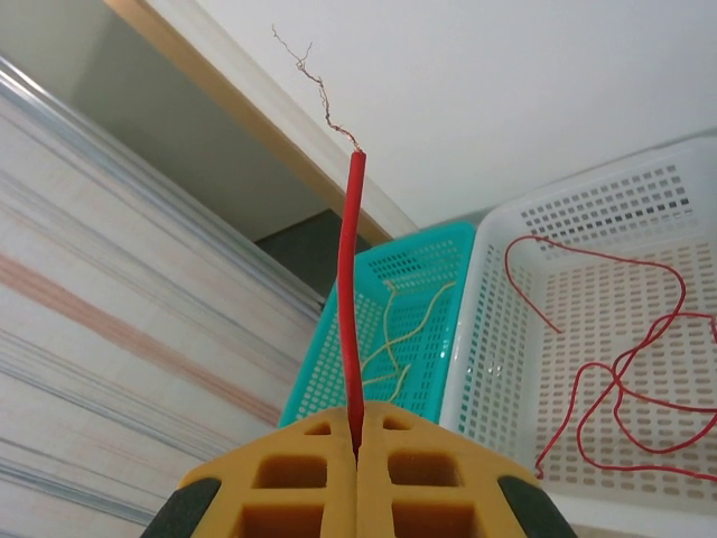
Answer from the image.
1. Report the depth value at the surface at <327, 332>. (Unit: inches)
Around 27.3 inches
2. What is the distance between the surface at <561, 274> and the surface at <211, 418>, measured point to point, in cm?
Around 63.0 centimetres
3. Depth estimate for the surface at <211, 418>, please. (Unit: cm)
Around 79.2 centimetres
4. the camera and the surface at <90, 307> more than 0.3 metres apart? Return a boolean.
True
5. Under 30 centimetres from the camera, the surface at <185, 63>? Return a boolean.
False
